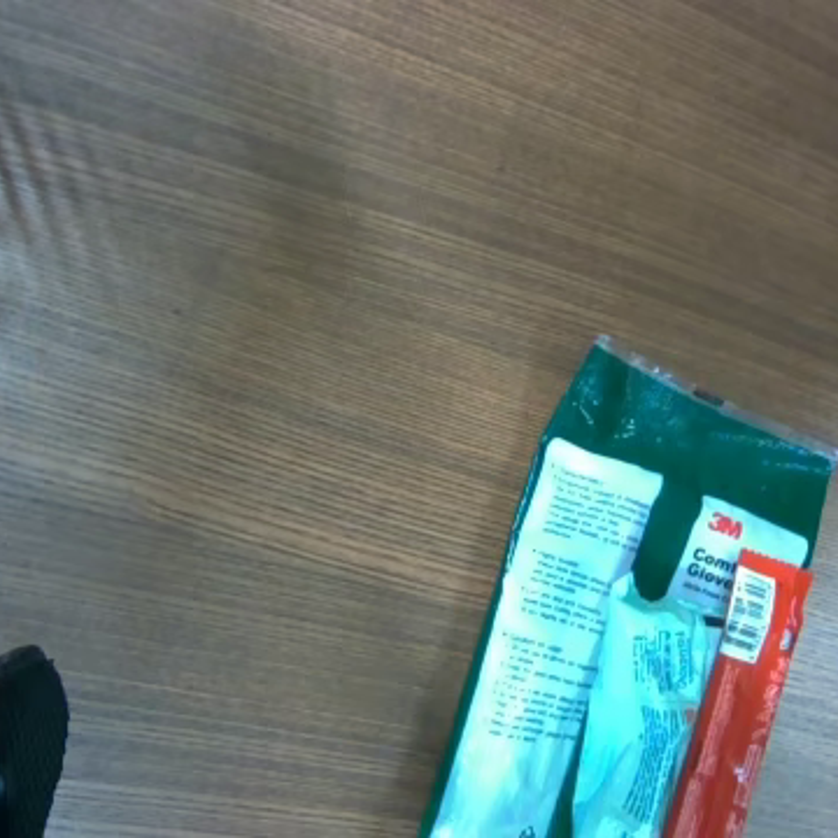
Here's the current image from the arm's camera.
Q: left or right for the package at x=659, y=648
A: right
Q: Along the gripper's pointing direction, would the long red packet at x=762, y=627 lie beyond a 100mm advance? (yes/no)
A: Yes.
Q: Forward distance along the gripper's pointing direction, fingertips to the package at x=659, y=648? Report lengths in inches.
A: 6
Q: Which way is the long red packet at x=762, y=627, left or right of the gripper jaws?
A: right
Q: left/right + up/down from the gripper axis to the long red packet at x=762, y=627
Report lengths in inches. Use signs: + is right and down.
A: [4, 6]
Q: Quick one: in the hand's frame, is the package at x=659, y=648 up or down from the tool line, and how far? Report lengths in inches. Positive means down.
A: 5
